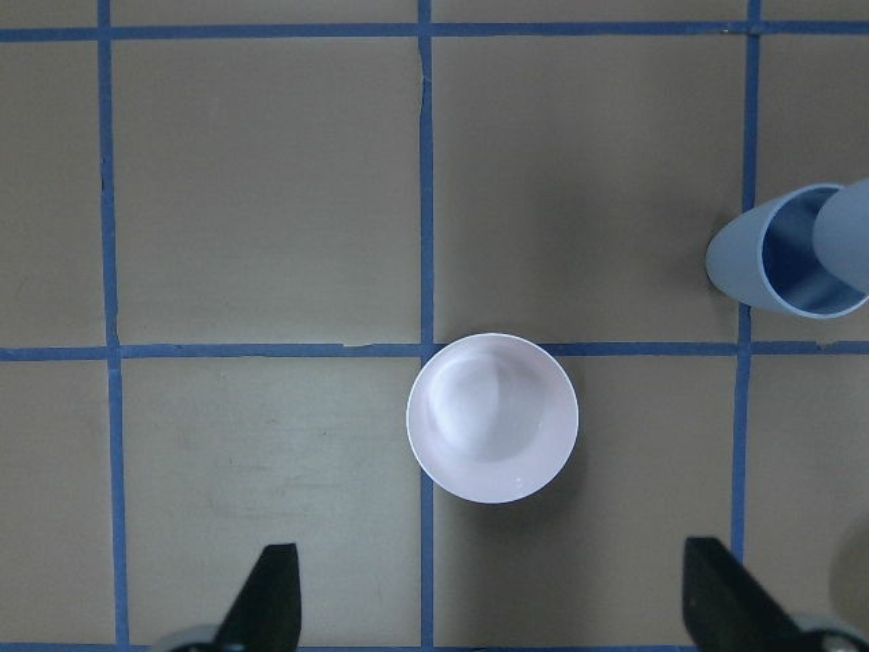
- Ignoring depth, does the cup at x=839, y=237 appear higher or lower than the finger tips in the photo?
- In the photo, the cup at x=839, y=237 appears higher than the finger tips.
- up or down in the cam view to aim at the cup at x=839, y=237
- Nudge it up.
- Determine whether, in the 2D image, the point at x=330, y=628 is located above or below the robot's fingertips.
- The point at x=330, y=628 appears below the robot's fingertips in the 2D image.
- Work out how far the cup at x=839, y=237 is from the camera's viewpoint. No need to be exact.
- The camera is 0.34 m from the cup at x=839, y=237.
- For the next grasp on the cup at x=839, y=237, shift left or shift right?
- Hmm, right.
